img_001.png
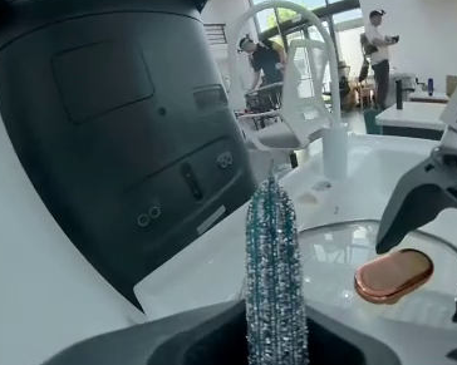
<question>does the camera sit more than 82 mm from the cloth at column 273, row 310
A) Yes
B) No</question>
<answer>B</answer>
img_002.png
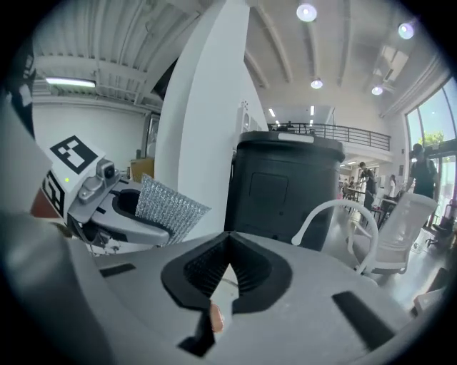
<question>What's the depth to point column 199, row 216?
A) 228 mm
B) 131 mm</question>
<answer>B</answer>
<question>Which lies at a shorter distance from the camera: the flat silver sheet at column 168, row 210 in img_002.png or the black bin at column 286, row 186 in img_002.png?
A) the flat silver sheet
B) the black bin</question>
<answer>A</answer>
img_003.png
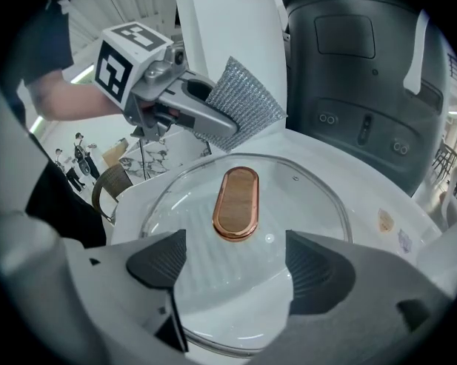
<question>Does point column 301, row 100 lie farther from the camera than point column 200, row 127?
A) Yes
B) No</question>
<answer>A</answer>
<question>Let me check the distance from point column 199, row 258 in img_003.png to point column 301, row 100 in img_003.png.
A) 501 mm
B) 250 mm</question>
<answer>A</answer>
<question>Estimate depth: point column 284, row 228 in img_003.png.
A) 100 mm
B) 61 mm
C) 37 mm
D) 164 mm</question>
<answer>D</answer>
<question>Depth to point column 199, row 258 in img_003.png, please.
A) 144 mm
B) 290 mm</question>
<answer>A</answer>
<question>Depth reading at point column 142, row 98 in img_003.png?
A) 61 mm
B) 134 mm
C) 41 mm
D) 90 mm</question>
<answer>D</answer>
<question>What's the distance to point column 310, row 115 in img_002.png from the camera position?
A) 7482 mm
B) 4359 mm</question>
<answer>B</answer>
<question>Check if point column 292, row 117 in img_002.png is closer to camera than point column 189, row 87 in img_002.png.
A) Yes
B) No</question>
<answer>B</answer>
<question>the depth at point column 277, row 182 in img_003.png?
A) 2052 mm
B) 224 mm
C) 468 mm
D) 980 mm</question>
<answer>B</answer>
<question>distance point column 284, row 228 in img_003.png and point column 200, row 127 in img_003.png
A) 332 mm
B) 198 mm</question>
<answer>B</answer>
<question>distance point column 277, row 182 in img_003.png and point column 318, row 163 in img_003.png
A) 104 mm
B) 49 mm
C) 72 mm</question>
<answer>A</answer>
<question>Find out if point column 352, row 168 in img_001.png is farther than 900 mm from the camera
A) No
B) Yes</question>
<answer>A</answer>
